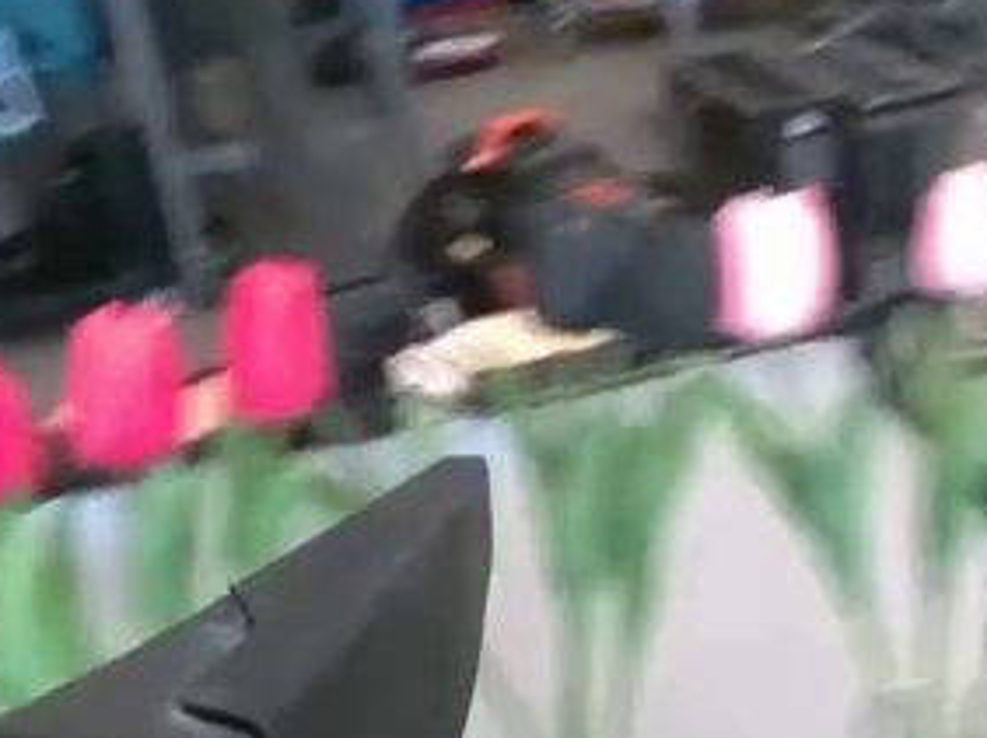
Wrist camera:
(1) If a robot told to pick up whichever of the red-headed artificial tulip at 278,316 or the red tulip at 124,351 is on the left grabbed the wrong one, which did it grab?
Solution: the red-headed artificial tulip
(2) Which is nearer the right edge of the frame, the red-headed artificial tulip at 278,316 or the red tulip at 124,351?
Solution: the red-headed artificial tulip
